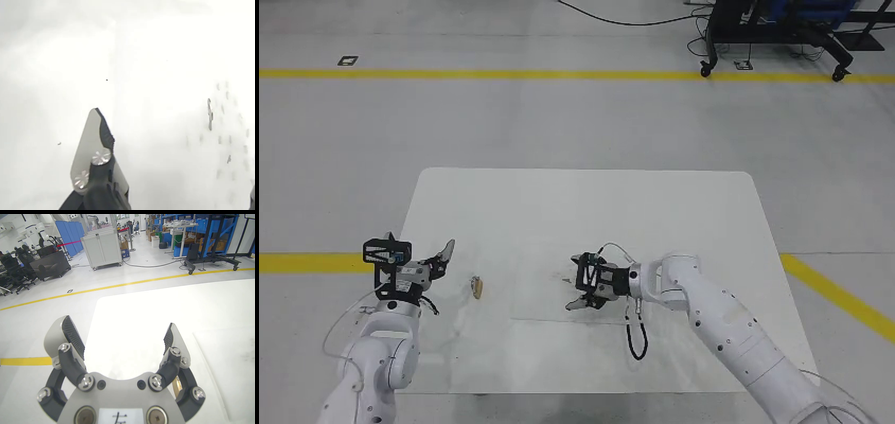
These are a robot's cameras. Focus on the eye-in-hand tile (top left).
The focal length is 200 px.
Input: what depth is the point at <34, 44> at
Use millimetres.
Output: 262 mm.
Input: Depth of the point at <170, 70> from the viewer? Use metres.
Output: 0.203 m.
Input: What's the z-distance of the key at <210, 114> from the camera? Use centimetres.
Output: 17.5 cm.
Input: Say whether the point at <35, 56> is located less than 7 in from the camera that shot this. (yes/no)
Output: No.
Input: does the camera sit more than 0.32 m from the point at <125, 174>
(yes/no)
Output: No.
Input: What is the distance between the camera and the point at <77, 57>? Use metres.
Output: 0.240 m.
